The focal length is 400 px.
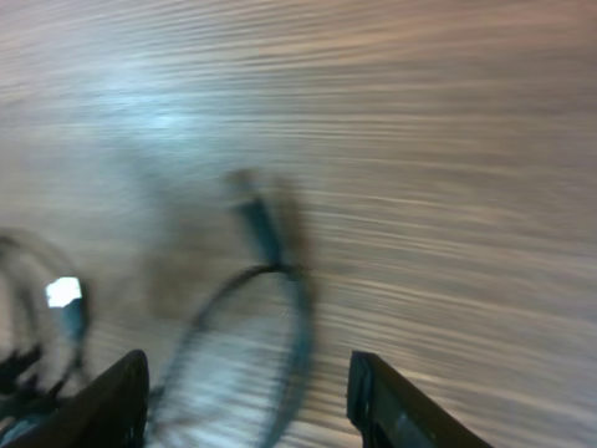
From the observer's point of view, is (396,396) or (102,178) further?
(102,178)

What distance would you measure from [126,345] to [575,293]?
0.195 m

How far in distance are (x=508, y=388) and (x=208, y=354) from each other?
0.400 ft

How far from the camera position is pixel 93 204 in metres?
0.206

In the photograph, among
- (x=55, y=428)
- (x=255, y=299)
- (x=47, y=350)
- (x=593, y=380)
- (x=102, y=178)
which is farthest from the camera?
(x=47, y=350)

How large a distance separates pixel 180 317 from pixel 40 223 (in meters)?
0.108

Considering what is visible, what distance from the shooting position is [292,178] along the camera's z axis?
0.555 feet

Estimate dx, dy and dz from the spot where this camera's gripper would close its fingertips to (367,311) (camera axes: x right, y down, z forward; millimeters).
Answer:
(37, 0, 68)

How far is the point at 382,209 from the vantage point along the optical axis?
0.158 metres

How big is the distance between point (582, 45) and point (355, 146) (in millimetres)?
76

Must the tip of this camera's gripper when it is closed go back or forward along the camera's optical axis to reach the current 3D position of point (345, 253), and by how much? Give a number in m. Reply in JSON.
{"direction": "forward", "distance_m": 0.070}

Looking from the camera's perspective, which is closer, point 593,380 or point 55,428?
point 55,428

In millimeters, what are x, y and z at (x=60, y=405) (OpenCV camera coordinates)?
(-140, 107, 223)

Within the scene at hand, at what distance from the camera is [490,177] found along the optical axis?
0.479ft

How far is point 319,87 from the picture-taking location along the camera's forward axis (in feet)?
0.537

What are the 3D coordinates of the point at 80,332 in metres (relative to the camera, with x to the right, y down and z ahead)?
(-0.123, 0.061, 0.214)

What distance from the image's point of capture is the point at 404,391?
75 mm

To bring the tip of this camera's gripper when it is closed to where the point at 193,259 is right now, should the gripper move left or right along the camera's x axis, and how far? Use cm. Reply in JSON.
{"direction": "left", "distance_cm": 3.9}

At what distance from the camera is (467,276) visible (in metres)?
0.150

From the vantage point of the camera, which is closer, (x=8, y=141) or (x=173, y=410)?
(x=173, y=410)

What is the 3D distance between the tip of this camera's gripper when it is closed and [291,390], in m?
0.089

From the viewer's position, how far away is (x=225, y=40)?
0.577 feet

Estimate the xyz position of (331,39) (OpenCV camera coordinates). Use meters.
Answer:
(0.013, -0.073, 0.161)

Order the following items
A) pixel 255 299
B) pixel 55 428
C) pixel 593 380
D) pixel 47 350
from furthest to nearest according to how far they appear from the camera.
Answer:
pixel 47 350
pixel 255 299
pixel 593 380
pixel 55 428

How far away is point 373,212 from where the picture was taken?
15.9 centimetres

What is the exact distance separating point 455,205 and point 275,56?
0.306ft
